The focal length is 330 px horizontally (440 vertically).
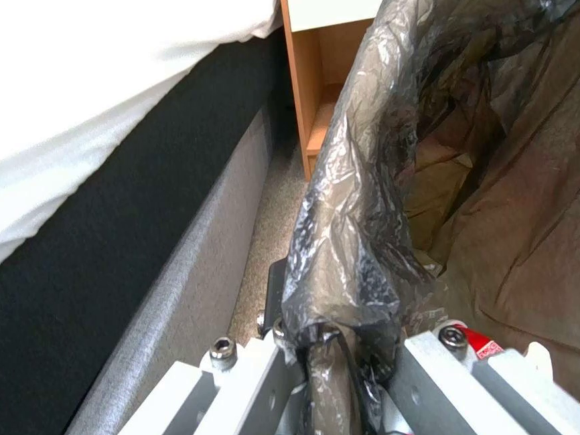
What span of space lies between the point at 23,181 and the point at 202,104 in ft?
0.806

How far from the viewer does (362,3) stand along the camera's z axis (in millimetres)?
633

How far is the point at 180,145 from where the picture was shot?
0.383 m

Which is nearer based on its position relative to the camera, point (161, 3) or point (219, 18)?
point (161, 3)

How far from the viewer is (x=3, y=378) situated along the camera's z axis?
0.683ft

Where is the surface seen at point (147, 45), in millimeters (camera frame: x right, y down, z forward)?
(-136, -123, 311)

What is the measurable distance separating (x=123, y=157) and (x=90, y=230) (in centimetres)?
6.1

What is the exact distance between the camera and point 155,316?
1.065 feet

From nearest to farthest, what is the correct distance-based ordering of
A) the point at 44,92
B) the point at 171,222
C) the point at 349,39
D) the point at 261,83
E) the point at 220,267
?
the point at 44,92, the point at 171,222, the point at 220,267, the point at 261,83, the point at 349,39

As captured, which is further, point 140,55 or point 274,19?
point 274,19

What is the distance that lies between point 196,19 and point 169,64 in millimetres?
64

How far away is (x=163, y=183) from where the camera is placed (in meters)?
0.353

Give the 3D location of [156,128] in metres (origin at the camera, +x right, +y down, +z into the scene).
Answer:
(-0.140, -0.070, 0.343)

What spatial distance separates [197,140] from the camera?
0.417 meters

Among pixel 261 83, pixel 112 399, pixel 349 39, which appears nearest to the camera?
pixel 112 399

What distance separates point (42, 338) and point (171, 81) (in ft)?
0.718

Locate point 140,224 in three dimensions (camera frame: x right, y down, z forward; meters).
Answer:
(-0.147, 0.005, 0.320)

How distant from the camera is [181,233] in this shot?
0.380m

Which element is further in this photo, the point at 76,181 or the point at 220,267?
the point at 220,267

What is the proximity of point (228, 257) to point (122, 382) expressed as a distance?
23.4cm

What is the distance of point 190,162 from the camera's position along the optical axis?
402 mm

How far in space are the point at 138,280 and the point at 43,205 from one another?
4.37 inches

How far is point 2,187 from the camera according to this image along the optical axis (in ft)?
0.644
